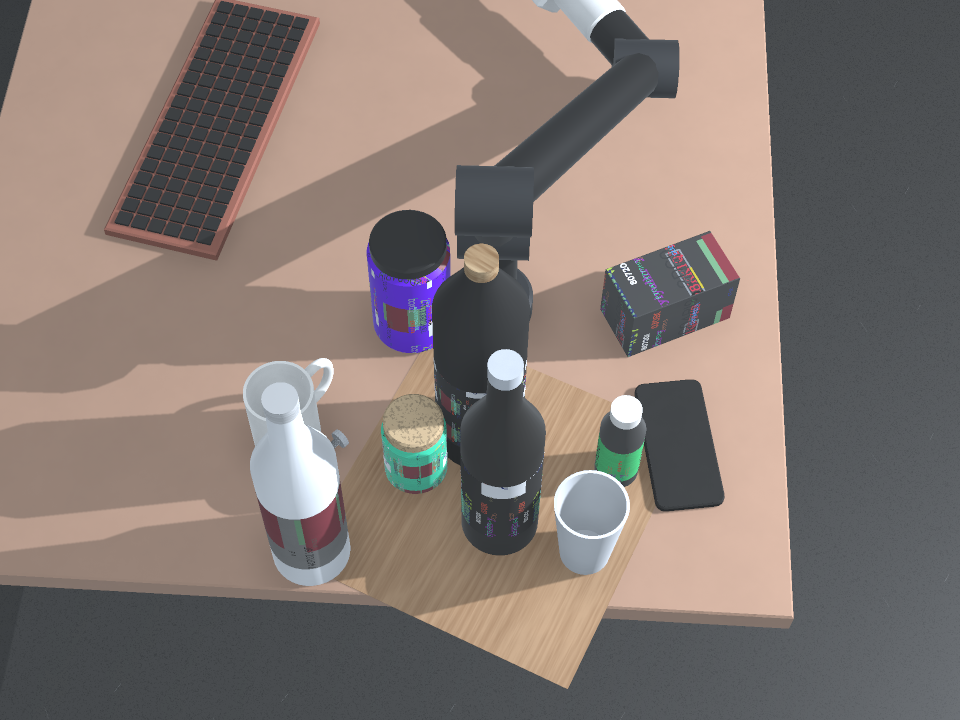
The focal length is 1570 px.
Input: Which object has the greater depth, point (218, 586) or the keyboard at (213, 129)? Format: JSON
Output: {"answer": "keyboard at (213, 129)"}
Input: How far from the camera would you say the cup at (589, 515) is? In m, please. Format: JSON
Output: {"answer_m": 1.52}
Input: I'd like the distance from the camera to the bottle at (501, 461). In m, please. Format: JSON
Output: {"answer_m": 1.37}
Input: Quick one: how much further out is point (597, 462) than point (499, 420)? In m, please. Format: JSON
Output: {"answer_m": 0.21}
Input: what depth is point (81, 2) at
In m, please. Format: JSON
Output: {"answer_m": 1.90}
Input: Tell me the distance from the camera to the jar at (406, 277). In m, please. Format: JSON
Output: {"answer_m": 1.53}
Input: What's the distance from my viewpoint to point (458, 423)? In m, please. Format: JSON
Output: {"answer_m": 1.51}
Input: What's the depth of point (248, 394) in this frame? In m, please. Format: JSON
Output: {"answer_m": 1.54}
